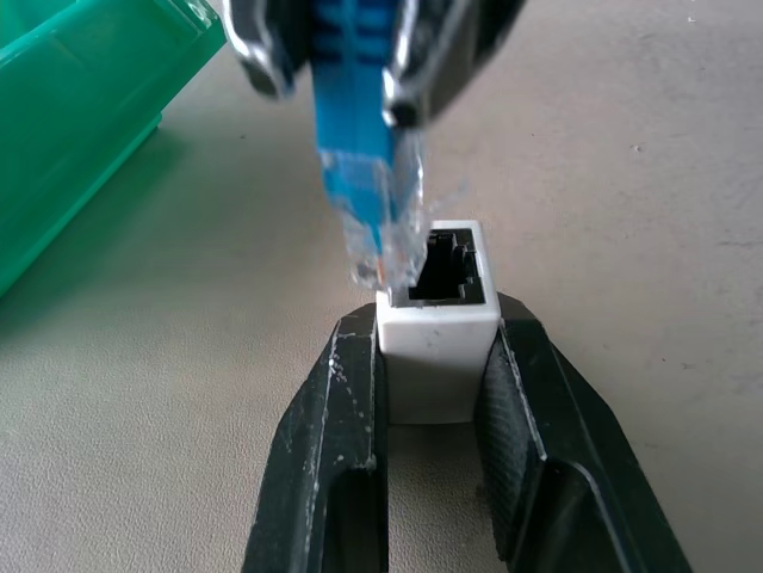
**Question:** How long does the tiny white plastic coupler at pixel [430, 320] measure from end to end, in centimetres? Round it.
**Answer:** The physical length of the tiny white plastic coupler at pixel [430, 320] comes to roughly 4 cm.

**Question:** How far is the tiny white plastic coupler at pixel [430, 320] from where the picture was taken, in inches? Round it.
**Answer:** The tiny white plastic coupler at pixel [430, 320] is at a depth of 3 in.

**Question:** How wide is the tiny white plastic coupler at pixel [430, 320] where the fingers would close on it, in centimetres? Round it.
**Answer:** In reality, the tiny white plastic coupler at pixel [430, 320] is 2 cm wide.

